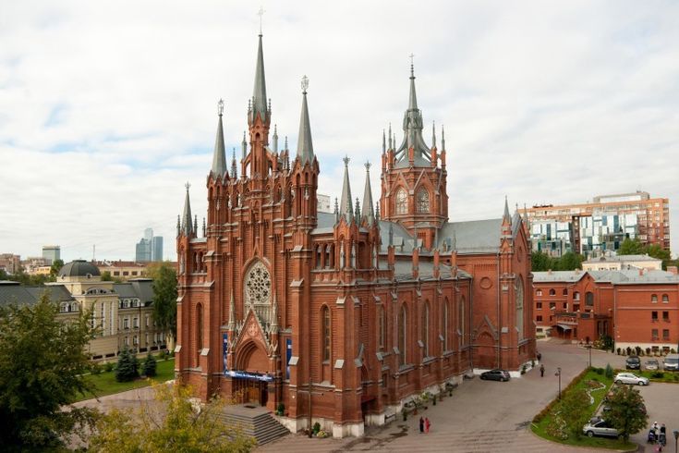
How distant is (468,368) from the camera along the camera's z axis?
182 ft

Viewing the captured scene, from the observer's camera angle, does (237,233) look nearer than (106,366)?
Yes

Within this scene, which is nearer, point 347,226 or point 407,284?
point 347,226

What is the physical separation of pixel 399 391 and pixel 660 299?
139 ft

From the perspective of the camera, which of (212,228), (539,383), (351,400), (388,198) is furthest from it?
(388,198)

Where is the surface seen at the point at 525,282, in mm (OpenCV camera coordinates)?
(19791, 5957, 61688)

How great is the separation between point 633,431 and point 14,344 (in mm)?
34006

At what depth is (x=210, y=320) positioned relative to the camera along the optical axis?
1662 inches

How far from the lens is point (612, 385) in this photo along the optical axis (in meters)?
49.2

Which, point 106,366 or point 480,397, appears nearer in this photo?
point 480,397

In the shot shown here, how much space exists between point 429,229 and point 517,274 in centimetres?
1020

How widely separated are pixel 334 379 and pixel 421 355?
37.0 feet

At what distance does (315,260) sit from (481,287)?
2475 centimetres

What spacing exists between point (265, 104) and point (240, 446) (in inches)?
1028

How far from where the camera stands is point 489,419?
4012 cm

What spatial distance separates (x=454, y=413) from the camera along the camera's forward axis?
137 feet

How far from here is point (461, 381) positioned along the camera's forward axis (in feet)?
173

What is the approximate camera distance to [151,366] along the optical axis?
55500mm

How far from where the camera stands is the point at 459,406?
4391 centimetres

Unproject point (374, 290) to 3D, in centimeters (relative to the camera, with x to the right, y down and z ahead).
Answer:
(236, 432, 3894)

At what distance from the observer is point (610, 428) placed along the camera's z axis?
3550 cm

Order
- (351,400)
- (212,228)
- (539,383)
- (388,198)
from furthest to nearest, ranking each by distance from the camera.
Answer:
(388,198), (539,383), (212,228), (351,400)

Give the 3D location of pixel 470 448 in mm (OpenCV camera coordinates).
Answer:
(7727, 13087, 34094)
